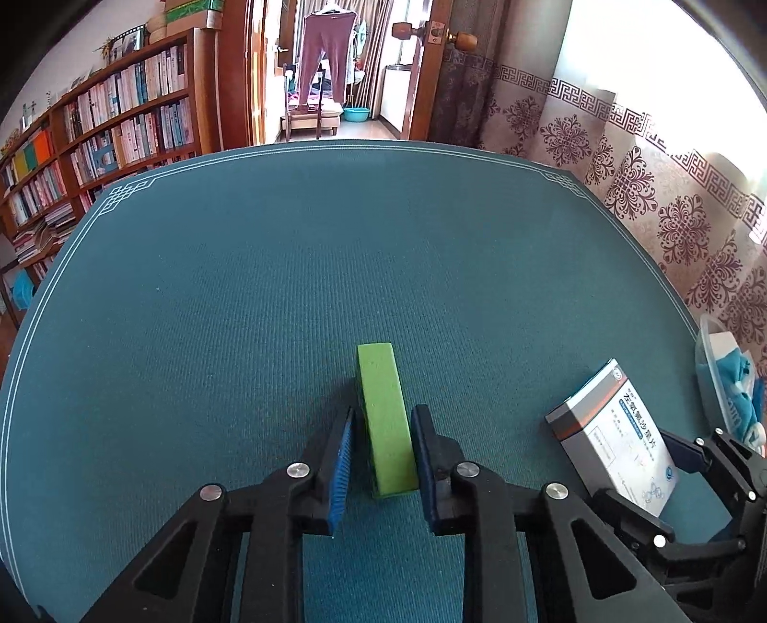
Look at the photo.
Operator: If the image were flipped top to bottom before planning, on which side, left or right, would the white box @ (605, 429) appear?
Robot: right
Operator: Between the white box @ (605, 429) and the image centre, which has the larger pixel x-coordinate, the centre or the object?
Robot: the object
